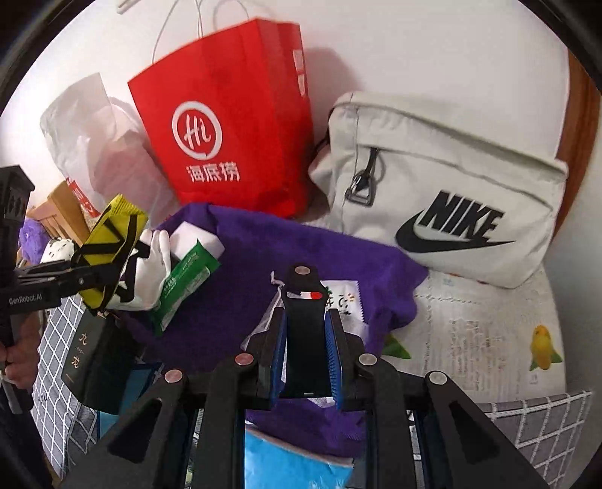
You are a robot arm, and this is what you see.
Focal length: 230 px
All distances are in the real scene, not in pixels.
Operator: What is the Euclidean distance between point (x=410, y=107) and point (x=389, y=145)? No need to be exact.
Robot: Around 0.05 m.
Operator: Depth-wise, which is further back, point (x=410, y=107) or point (x=187, y=146)?
Robot: Point (x=187, y=146).
Operator: If you stretched a string from point (x=251, y=416) straight to point (x=271, y=302), how long would it be? No need to be exact.
Robot: Around 0.12 m.
Operator: I'm trying to figure out if point (x=389, y=145) or point (x=251, y=416) is closer to the camera. Which?
Robot: Point (x=251, y=416).
Operator: need distance point (x=222, y=271) to point (x=187, y=146)
No need to be exact.
Robot: Around 0.18 m.
Operator: How do point (x=271, y=302) and point (x=222, y=271) compare, which is closer to the camera?
Robot: Point (x=271, y=302).
